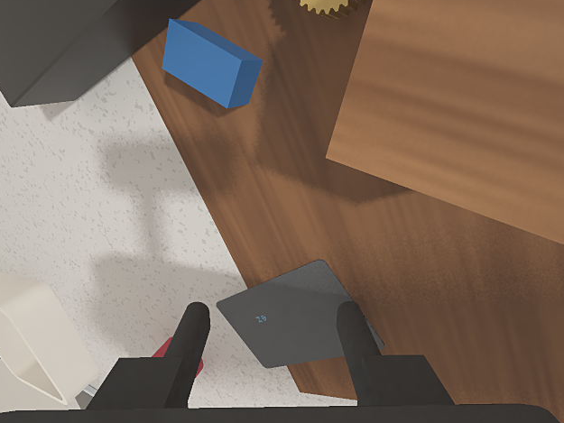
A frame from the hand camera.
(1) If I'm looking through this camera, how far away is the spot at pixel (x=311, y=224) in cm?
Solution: From the lens, the spot at pixel (x=311, y=224) is about 13.0 cm away.
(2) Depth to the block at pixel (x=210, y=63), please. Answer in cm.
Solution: The block at pixel (x=210, y=63) has a depth from the camera of 10.1 cm.
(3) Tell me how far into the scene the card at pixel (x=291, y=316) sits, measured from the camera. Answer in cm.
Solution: The picture puts the card at pixel (x=291, y=316) at a depth of 15.9 cm.
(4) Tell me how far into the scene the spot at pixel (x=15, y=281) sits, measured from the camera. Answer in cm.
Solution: The spot at pixel (x=15, y=281) has a depth from the camera of 30.3 cm.
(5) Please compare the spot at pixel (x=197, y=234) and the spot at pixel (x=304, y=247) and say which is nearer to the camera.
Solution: Out of the spot at pixel (x=197, y=234) and the spot at pixel (x=304, y=247), closest to the camera is the spot at pixel (x=304, y=247).
